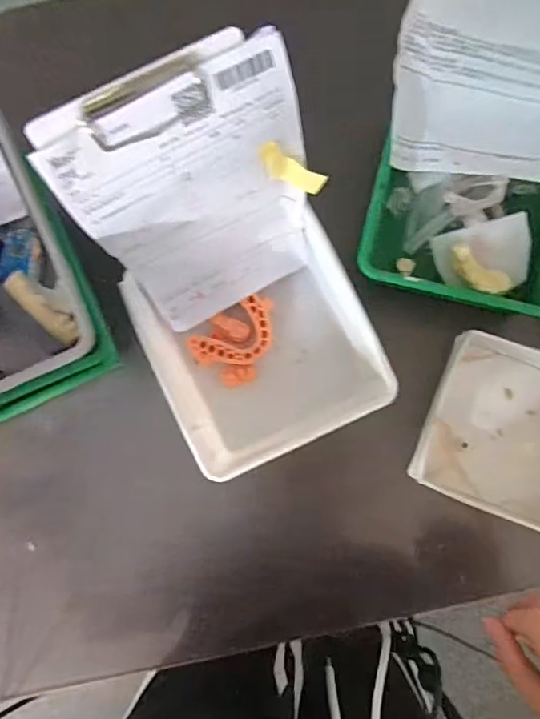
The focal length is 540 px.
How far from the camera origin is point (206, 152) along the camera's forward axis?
0.33 meters

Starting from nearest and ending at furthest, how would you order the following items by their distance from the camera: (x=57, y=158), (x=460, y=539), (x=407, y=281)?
(x=57, y=158)
(x=407, y=281)
(x=460, y=539)

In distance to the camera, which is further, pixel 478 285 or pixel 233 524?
pixel 233 524

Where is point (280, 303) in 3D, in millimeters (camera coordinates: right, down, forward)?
(8, -48, 459)

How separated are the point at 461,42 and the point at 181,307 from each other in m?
0.28

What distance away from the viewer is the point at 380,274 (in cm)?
40.7

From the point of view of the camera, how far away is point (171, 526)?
528 millimetres

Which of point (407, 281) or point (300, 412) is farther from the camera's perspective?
point (300, 412)

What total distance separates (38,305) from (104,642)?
0.32m

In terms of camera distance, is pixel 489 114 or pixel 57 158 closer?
pixel 57 158

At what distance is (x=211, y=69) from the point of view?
29.0 centimetres

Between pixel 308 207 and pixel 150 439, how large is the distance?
0.868ft

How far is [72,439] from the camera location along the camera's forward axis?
500 mm

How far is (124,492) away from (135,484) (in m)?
0.01

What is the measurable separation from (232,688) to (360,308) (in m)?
0.37

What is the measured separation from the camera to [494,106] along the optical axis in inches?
16.77

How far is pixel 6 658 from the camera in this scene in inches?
18.45

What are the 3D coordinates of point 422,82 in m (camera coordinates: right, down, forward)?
(0.119, -0.215, 0.423)

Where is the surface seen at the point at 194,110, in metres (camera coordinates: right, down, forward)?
(-0.042, -0.139, 0.303)

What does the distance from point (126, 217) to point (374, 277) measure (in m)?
0.18

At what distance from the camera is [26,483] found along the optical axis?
0.48m

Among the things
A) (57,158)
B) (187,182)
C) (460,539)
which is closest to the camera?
(57,158)

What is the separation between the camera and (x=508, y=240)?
428mm
